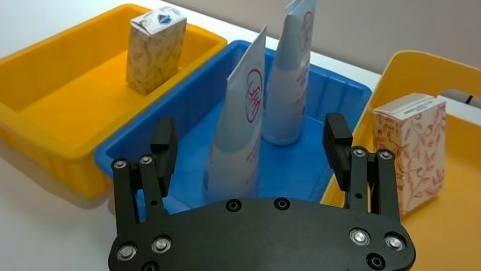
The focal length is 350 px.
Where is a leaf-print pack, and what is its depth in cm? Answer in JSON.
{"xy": [410, 151], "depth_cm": 30.0}
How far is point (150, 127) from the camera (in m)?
0.307
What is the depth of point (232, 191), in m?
0.245
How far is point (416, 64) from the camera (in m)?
0.347
